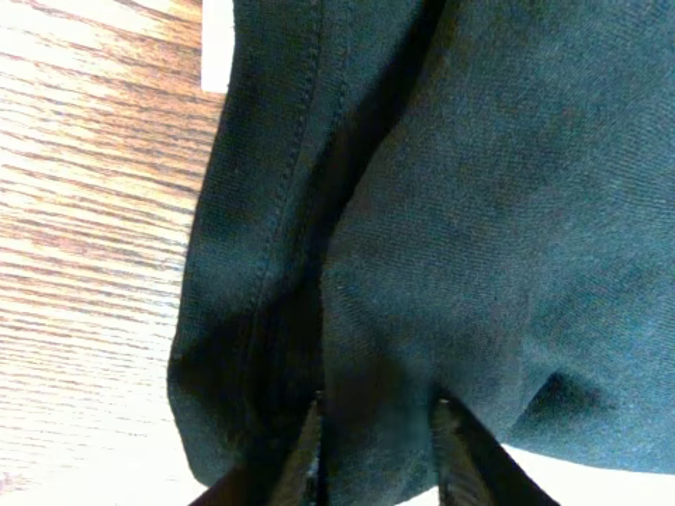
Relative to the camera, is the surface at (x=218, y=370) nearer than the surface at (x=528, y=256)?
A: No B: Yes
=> A
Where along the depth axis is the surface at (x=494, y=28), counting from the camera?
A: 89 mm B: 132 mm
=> A
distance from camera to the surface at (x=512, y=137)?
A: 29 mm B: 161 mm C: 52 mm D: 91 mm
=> D
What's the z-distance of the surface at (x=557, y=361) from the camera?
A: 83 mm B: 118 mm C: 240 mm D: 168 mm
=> B
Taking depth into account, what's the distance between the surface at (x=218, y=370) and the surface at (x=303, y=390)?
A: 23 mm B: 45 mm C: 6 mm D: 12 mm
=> A
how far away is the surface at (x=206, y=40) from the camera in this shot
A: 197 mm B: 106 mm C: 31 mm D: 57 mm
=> B
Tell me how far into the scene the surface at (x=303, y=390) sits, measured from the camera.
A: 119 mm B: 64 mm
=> A
